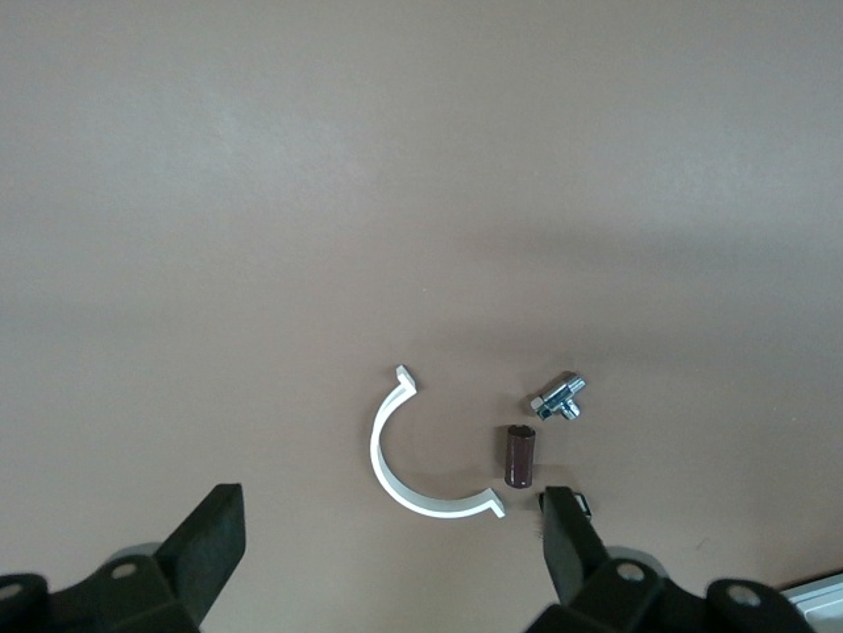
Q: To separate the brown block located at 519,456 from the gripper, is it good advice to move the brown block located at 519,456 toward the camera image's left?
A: no
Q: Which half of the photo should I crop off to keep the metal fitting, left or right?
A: left
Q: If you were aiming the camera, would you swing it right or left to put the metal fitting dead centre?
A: right
